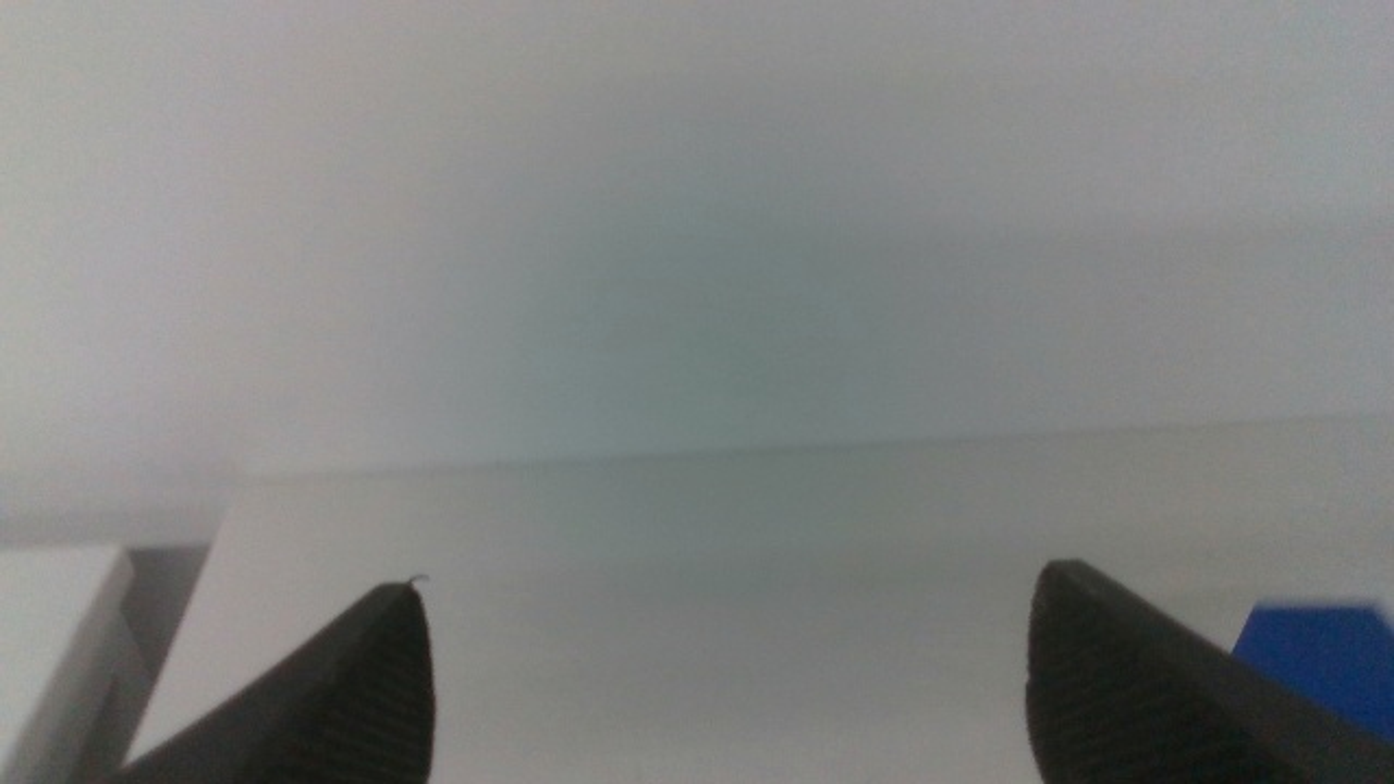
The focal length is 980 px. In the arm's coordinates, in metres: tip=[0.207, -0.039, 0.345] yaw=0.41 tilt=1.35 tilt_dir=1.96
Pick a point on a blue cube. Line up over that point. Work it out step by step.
Blue cube: at (1318, 652)
Going straight down, the gripper lands: below the image
Error right in the image ≈ 0.237 m
Error up in the image ≈ 0.163 m
Image right, in the arm's axes = (cos(yaw), sin(yaw)) = (cos(0.41), sin(0.41)) = (0.917, 0.399)
Image up, in the arm's axes = (-sin(yaw), cos(yaw)) = (-0.399, 0.917)
Move = error right × image right + error up × image up = 0.237 × (0.917, 0.399) + 0.163 × (-0.399, 0.917) = (0.152, 0.244) m
Goal = tip + move = (0.207, -0.039) + (0.152, 0.244) = (0.359, 0.205) m
Distance to move = √(0.152² + 0.244²) = 0.287 m
Lined up to begin with (within 0.02 m)? 0.287 ≥ 0.02, so no
